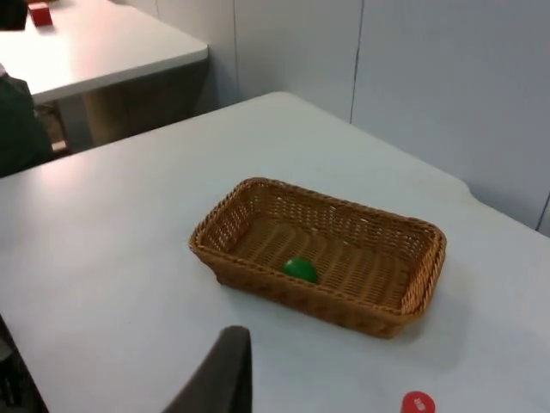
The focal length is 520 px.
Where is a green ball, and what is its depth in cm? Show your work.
Position in the image: (301, 268)
Edges: (285, 264), (316, 273)
Apparent size = sqrt((316 - 285)**2 + (273 - 264)**2) = 32 px
True size ~ 4.1 cm
Depth = focal length * true size / apparent size = 520 * 4.1 / 32 = 66.6 cm
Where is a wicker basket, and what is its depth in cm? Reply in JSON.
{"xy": [376, 260], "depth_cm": 70.7}
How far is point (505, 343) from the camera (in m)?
0.608
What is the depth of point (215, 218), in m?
0.683
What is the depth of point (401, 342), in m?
0.607
